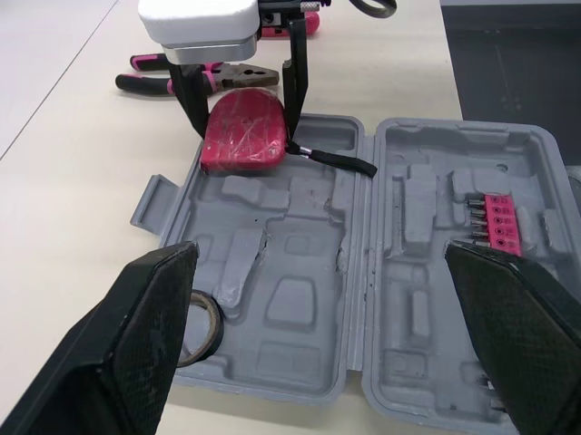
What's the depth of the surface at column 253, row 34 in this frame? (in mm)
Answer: approx. 153 mm
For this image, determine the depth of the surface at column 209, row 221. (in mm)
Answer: approx. 246 mm
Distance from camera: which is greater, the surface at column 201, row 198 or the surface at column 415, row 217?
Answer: the surface at column 201, row 198
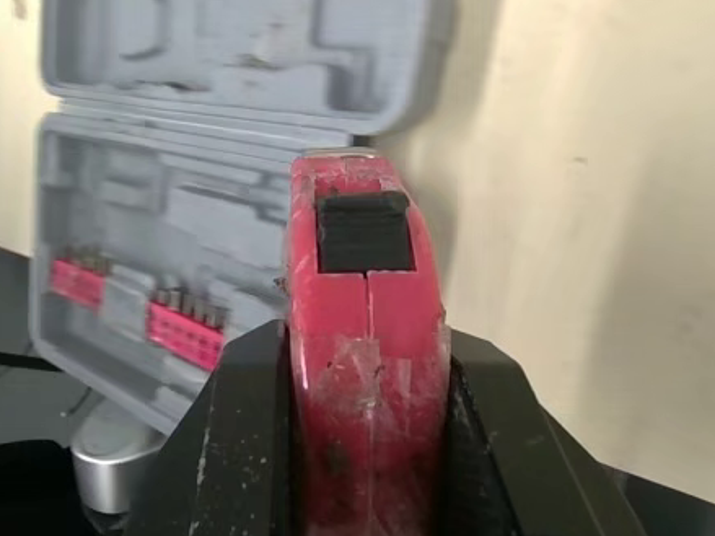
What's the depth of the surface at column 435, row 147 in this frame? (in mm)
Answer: approx. 195 mm
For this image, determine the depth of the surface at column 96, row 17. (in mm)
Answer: approx. 279 mm
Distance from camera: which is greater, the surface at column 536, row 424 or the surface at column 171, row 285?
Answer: the surface at column 171, row 285
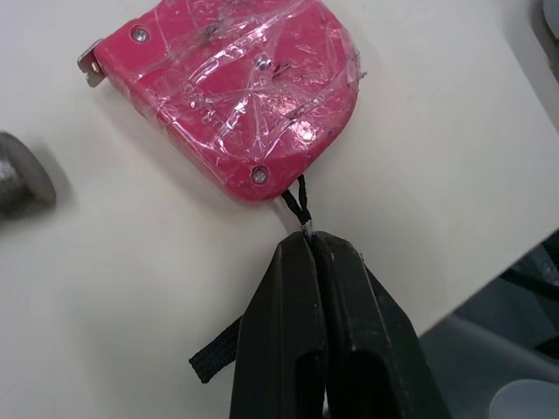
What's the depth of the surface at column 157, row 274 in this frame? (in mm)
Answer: approx. 99 mm
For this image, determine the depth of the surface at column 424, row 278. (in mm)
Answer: approx. 114 mm
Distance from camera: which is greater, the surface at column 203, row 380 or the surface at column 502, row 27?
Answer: the surface at column 502, row 27
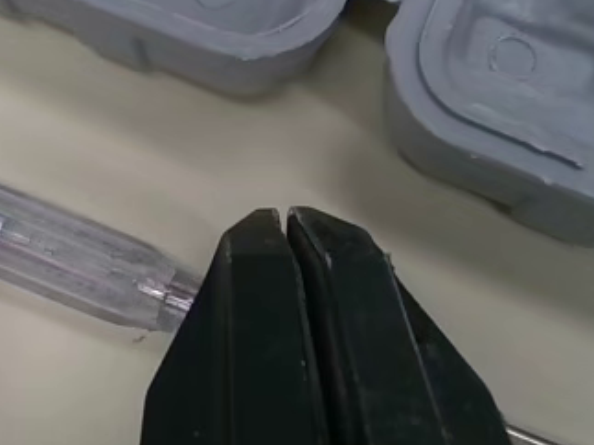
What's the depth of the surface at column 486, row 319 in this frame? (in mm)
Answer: approx. 119 mm
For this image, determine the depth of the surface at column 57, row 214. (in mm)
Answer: approx. 111 mm
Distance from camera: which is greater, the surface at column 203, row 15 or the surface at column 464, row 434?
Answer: the surface at column 203, row 15
